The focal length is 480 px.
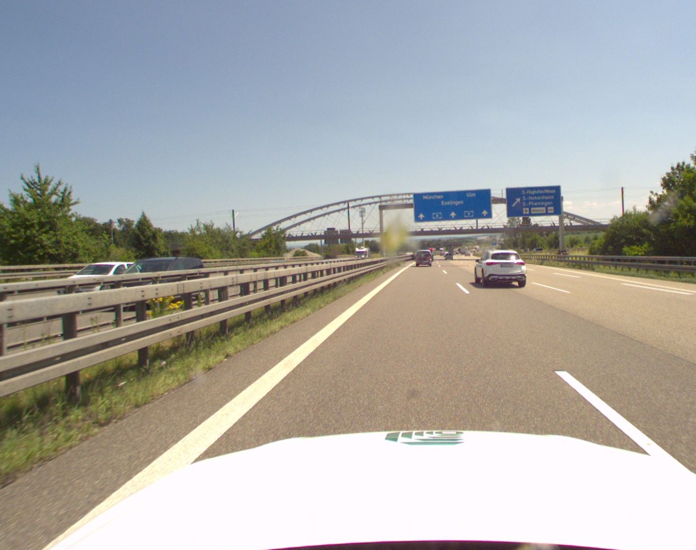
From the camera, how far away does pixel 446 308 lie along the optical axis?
43.2 feet

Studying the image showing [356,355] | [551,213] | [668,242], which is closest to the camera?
[356,355]

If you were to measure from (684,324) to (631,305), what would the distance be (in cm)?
363

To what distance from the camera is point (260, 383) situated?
240 inches

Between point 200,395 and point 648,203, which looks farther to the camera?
point 648,203

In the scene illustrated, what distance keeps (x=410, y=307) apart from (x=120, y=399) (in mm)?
9113

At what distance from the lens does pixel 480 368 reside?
632cm

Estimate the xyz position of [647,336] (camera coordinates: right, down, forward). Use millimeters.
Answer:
(5477, 1117, 8100)

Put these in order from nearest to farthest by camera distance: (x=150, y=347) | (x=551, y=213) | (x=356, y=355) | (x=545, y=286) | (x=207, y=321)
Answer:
(x=150, y=347) < (x=356, y=355) < (x=207, y=321) < (x=545, y=286) < (x=551, y=213)

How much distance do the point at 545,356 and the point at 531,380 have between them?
1.49 m

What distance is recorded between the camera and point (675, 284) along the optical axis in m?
20.2

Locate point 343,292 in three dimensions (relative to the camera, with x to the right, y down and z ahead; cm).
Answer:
(-1, 64, 1899)

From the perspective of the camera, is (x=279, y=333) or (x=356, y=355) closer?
(x=356, y=355)

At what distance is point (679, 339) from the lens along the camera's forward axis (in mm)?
7682

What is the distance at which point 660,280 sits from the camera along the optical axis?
894 inches

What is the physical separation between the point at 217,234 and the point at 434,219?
26.9 m

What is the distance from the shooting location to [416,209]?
5602 centimetres

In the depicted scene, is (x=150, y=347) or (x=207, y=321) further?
(x=207, y=321)

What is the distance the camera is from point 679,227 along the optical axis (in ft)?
83.2

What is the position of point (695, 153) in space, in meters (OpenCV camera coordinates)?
(22.19, -7.60, 27.31)

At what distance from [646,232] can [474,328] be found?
107ft

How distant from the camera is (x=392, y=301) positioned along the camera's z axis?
51.6 ft

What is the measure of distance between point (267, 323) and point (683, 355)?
7.99 meters
